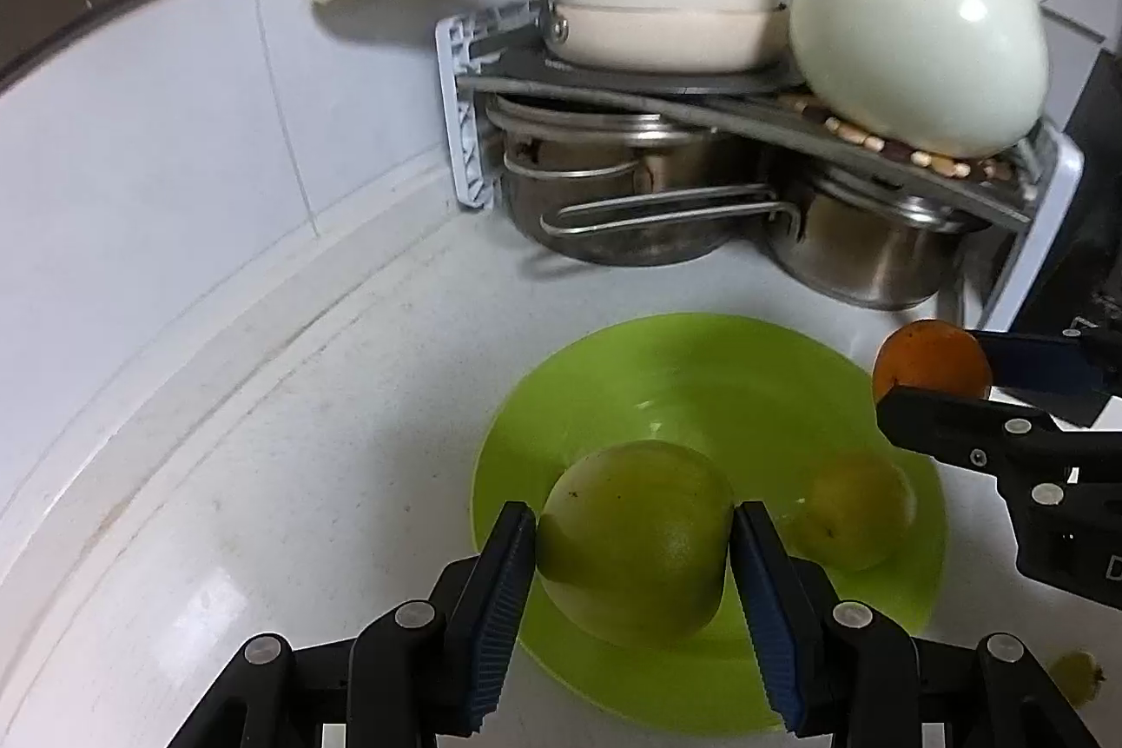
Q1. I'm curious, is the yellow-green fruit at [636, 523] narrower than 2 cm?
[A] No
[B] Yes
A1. A

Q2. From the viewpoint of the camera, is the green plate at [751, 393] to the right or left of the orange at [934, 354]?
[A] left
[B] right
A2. A

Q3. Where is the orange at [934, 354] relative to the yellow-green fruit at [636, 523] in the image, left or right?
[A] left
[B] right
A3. B

